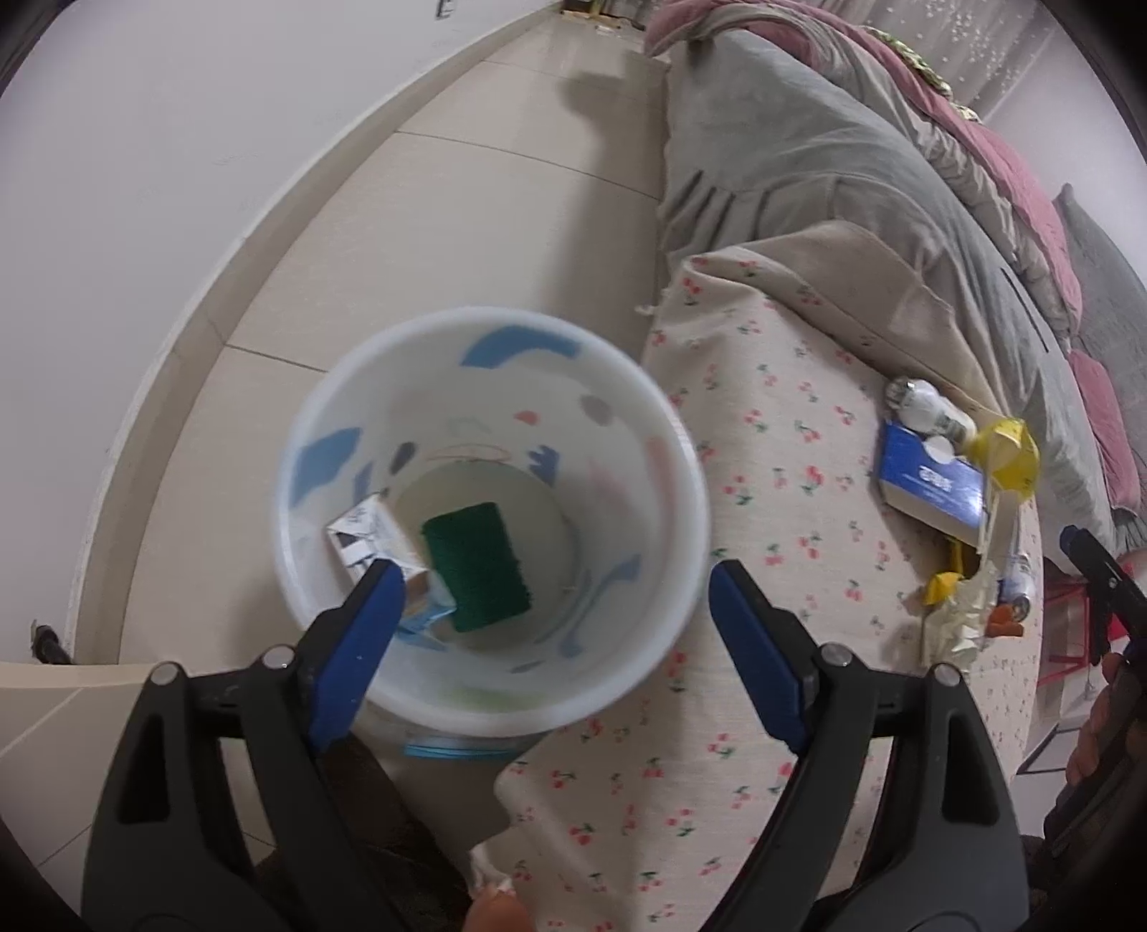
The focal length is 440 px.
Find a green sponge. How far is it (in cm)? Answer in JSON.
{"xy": [467, 542], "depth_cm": 30.3}
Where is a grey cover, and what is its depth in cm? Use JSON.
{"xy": [770, 150], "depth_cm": 31.3}
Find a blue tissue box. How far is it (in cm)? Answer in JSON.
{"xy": [922, 487], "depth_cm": 20.3}
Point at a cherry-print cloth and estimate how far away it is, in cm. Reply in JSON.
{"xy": [639, 810], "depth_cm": 14.3}
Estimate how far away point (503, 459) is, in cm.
35.2
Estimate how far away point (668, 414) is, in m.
0.198
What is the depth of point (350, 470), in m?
0.222
